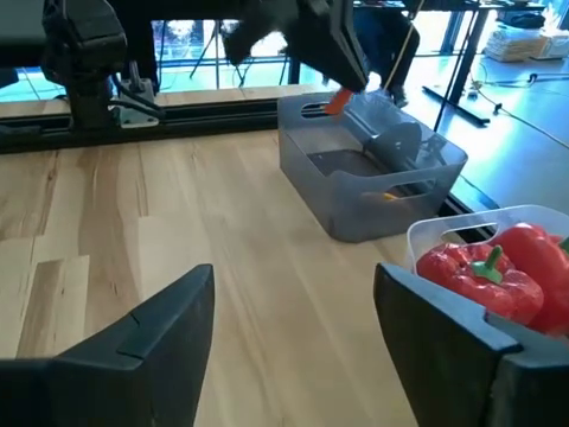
What's the camera's distance to the surface at 232,128 in centimetres? No need to be exact.
Answer: about 56 cm
From where the camera is, is the surface at 81,116 the more distant one compared to the surface at 116,281?
Answer: yep
Need depth of the surface at 523,335 from the camera. Report lengths in centimetres. No need to be exact.
Answer: about 7 cm
Give the depth of the surface at 452,248 relative to the camera. Report lengths in centimetres. No need to be exact.
Answer: about 26 cm
Report the depth value at the surface at 554,306. Report lengths in centimetres. No need to be exact.
Answer: about 25 cm
